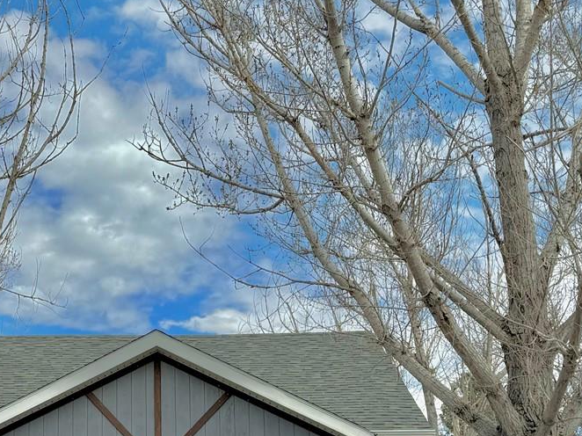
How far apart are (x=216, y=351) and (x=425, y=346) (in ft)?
16.0

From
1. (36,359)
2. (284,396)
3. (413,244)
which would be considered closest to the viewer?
(413,244)

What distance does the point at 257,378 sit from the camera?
15198mm

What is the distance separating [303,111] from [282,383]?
882cm

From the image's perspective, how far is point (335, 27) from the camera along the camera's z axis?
31.6 ft

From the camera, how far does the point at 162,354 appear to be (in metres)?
15.6

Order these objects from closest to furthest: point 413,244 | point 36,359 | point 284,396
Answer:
1. point 413,244
2. point 284,396
3. point 36,359

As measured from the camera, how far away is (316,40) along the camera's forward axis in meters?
10.4

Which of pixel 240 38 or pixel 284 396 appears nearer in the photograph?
pixel 240 38

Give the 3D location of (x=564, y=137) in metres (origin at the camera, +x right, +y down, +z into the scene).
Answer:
(2.42, -0.71, 10.15)

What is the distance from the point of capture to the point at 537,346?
9785 millimetres

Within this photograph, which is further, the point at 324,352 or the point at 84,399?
the point at 324,352

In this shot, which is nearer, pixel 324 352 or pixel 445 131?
pixel 445 131

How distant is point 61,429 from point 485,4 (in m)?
8.54

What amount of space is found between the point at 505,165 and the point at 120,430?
7303 millimetres

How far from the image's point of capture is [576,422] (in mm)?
10072

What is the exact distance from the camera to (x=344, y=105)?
9711mm

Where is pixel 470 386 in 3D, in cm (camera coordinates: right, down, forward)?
(352, 336, 2179)

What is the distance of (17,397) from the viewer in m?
16.8

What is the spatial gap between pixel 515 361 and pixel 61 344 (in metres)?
12.2

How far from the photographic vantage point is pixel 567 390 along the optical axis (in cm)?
1016

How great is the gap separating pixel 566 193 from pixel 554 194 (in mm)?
258

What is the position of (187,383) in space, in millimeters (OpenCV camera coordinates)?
(-1520, 2453, 15655)
